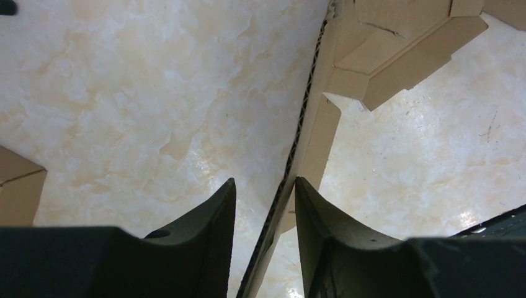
**If the robot picked up the cardboard at (x=22, y=175), which way would it have to carry it in the image to reach the box at (x=399, y=36), down or up?**
up

**which direction does the cardboard at (x=22, y=175) need to be dragged to reach the box at (x=399, y=36), right or left?**
right

**If the camera-carrying gripper advances 9 centimetres, do the fingertips travel past the point even with the box at (x=399, y=36)? Write 1 for yes and 0 for no.**
0

**Would a 10 centimetres advance along the gripper axis move the fingertips beyond the level of the cardboard at (x=22, y=175)? Write 1 for yes and 0 for no.**
1

